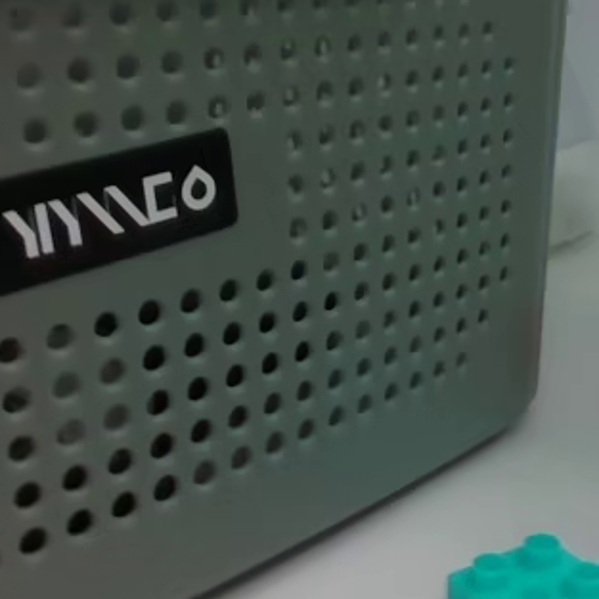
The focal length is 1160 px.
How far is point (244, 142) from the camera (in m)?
0.26
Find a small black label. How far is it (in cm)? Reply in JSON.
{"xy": [66, 221], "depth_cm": 22.7}
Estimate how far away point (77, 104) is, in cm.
22.5
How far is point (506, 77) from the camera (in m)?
0.32
